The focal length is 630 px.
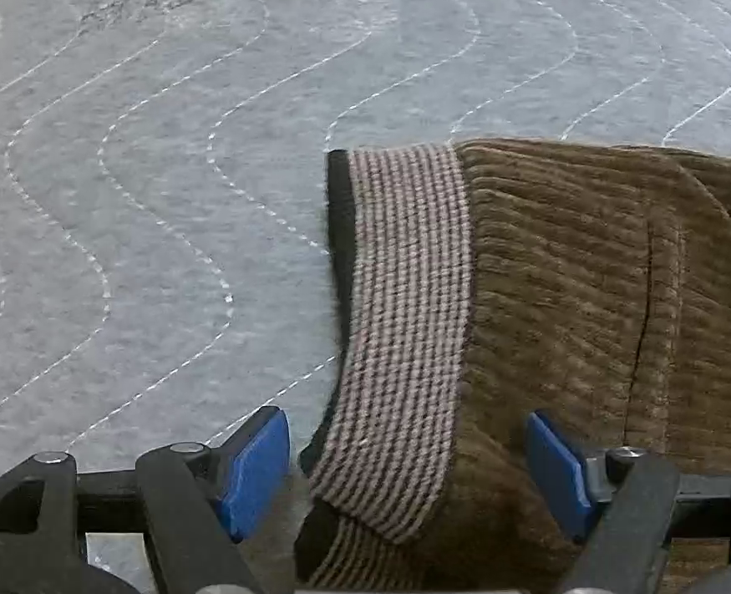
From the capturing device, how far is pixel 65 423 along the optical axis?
203 millimetres

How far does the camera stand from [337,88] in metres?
0.264

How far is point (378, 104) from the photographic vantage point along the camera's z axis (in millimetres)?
260

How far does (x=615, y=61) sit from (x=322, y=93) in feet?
0.477

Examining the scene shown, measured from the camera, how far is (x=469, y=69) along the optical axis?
0.270 meters

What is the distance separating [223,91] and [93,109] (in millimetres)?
63

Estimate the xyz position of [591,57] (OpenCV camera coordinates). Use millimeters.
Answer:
(110, -118, 276)

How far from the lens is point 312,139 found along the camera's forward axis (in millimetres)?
252

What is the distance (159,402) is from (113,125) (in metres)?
0.129

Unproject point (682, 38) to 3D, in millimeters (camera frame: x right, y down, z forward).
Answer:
(171, -140, 286)

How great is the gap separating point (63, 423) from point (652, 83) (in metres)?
0.298

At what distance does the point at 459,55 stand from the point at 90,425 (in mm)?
223

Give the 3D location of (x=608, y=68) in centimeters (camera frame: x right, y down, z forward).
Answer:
(11.8, -11.2, 27.4)

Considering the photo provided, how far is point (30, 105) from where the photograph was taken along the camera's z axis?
0.262 m

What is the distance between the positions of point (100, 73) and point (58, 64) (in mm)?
29

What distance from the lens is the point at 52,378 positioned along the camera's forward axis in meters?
0.210

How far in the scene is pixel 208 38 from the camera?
27.7cm

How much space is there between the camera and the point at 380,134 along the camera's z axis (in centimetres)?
25.3
